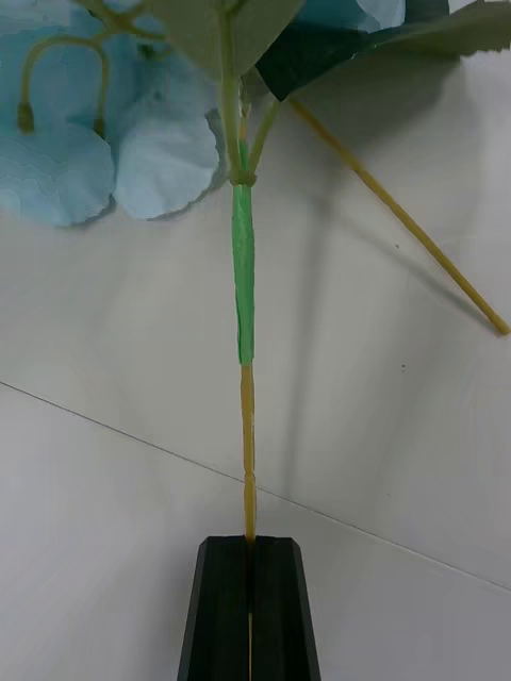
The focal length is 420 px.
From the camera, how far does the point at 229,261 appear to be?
13.4cm

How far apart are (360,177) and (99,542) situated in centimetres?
14.1

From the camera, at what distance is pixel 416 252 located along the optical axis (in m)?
0.142

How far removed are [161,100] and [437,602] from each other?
0.179 metres

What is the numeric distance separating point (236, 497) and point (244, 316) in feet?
0.178

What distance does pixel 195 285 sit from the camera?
131 millimetres

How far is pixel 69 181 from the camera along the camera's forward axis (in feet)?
0.416

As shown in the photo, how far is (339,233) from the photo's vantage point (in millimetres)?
140

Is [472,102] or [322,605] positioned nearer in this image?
[322,605]

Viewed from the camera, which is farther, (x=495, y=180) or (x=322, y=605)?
(x=495, y=180)

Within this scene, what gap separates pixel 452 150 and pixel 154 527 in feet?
0.530

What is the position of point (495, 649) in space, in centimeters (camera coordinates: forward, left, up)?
(12.5, -7.3, -9.4)

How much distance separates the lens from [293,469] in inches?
4.98

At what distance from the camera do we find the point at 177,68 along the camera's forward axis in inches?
5.23

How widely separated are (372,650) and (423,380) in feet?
0.270

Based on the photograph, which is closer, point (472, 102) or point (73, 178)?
point (73, 178)

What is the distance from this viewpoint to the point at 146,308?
0.128m

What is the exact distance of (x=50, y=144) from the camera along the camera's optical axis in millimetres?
126

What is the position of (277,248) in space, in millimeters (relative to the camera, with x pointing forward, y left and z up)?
(136, -8, 30)

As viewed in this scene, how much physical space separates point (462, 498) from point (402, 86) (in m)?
0.145

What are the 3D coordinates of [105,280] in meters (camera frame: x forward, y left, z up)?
(0.128, 0.045, 0.019)
